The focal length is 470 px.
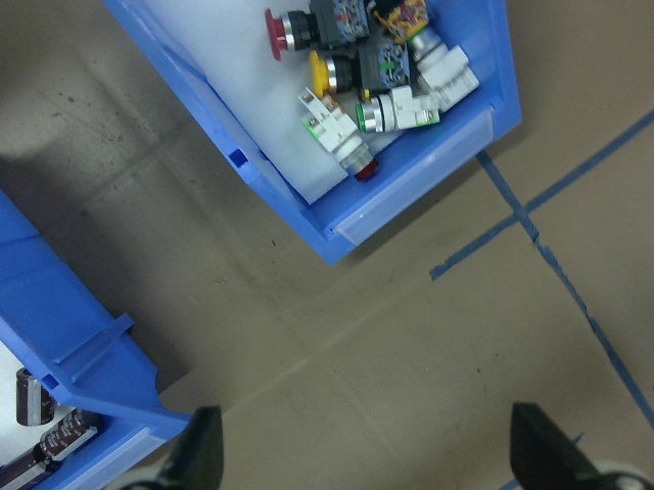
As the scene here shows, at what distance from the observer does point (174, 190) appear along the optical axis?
43.4cm

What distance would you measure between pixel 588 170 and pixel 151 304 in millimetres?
431

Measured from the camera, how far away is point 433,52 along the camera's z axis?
364 mm

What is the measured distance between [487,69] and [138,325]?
0.381 metres

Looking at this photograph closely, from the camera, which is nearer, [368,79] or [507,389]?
[368,79]

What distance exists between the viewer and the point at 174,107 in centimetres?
42.3

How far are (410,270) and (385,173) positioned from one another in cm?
11.1

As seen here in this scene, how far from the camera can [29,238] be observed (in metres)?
0.412

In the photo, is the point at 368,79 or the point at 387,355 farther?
the point at 387,355

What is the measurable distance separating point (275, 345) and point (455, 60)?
300 mm

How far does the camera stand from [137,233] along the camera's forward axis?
44.0 centimetres

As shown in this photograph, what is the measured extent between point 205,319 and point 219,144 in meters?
0.212

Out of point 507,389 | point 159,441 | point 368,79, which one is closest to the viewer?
point 368,79

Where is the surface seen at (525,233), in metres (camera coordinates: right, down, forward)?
(0.185, -0.010, 0.450)

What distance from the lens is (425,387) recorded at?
0.472 m

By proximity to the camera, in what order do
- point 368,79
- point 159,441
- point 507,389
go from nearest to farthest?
point 368,79
point 159,441
point 507,389

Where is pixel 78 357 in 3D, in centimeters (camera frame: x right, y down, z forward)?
(-18.9, 8.5, 35.3)

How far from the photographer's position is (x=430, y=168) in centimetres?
37.3

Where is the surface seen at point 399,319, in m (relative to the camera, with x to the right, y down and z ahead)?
(0.066, 0.073, 0.460)

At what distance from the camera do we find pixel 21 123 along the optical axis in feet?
1.383

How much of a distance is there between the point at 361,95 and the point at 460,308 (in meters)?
0.223

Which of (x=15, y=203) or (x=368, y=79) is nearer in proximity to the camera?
(x=368, y=79)

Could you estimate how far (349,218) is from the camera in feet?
1.262
